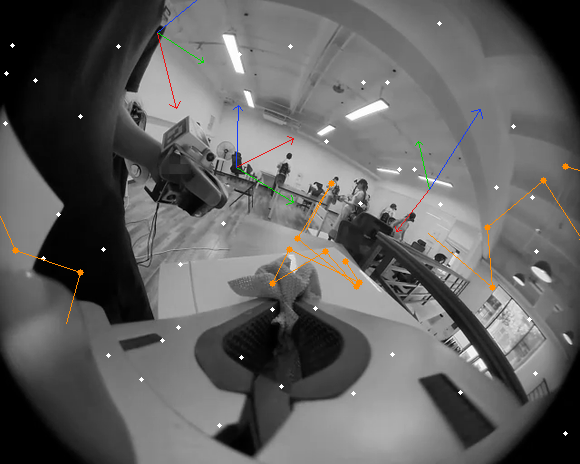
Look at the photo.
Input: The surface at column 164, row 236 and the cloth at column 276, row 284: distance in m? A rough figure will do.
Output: 2.0
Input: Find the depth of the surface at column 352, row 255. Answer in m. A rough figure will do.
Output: 1.1
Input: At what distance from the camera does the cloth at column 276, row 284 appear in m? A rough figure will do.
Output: 0.1
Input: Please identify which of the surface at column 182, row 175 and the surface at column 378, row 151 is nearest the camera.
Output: surface at column 182, row 175
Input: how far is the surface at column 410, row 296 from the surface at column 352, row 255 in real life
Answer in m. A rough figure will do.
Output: 1.5
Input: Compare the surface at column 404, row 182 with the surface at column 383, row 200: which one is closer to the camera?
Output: surface at column 404, row 182
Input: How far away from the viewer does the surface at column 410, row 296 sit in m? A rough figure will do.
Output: 1.5
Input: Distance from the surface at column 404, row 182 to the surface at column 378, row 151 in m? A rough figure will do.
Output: 1.6
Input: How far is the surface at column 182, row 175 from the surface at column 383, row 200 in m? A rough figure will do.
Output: 6.6
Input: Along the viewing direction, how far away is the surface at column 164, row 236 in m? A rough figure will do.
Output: 1.3
